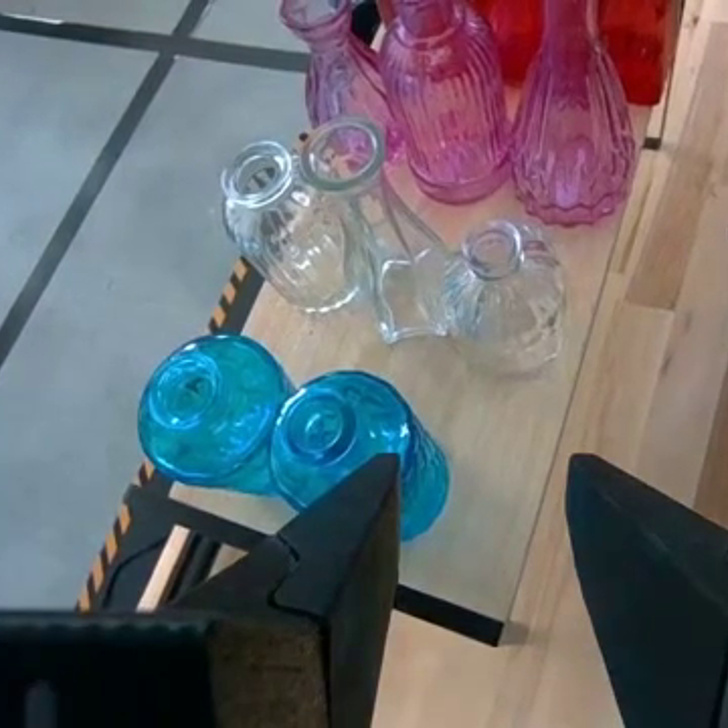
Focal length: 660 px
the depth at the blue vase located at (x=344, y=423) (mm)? Around 247 mm.
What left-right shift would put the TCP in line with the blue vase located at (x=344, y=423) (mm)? 44 mm to the left to line up with the blue vase located at (x=344, y=423).
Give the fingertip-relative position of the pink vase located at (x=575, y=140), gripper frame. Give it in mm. That's 63 mm to the right, 52 mm up and 262 mm forward.
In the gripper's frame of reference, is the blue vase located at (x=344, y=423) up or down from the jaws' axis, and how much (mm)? The TCP, moving up or down in the end effector's frame to center on the blue vase located at (x=344, y=423), needs to go 48 mm down.
